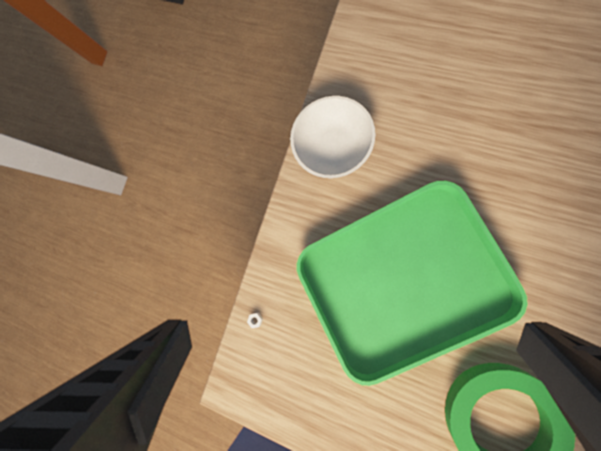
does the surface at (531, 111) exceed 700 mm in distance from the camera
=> nope
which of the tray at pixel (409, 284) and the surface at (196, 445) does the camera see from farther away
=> the surface at (196, 445)
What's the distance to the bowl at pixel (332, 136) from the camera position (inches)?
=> roughly 15.6 in
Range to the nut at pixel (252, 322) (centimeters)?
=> roughly 39.2 cm
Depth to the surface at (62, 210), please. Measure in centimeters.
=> roughly 143.5 cm
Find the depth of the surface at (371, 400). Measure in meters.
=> roughly 0.362 m
